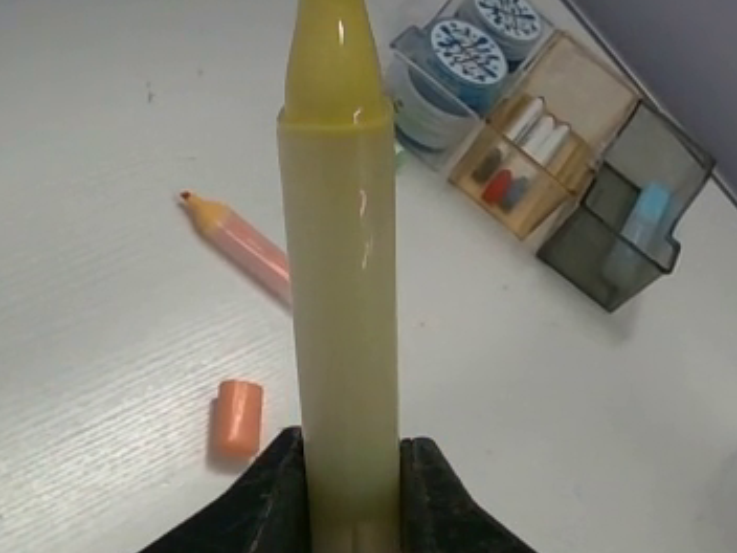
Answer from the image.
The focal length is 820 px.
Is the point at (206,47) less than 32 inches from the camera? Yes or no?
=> yes
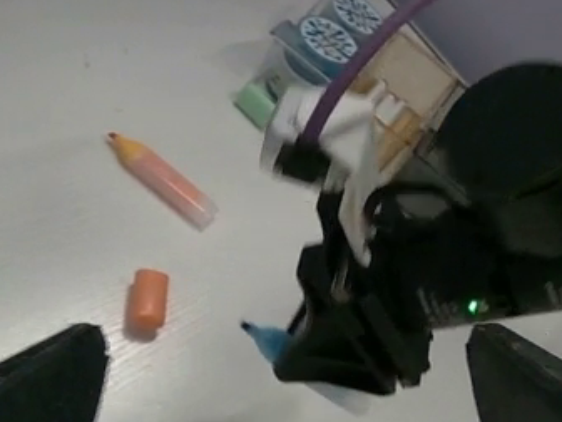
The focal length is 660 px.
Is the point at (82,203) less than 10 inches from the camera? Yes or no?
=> no
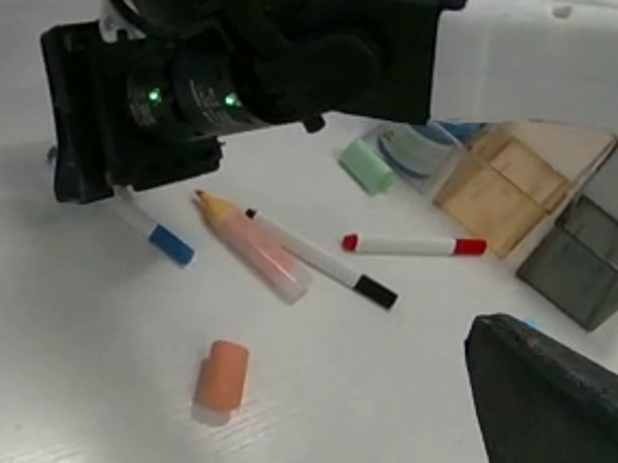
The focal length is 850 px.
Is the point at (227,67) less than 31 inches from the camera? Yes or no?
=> yes
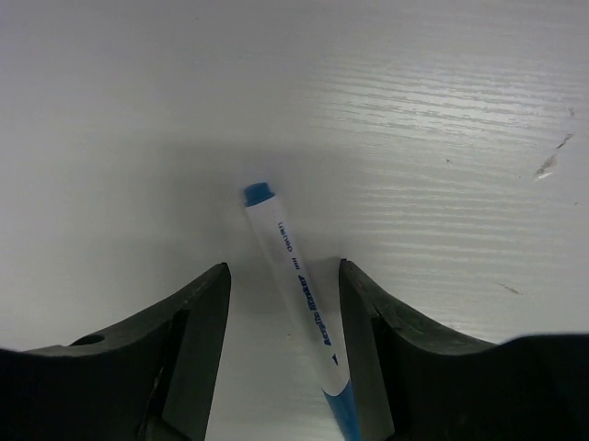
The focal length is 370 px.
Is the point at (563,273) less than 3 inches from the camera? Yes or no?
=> no
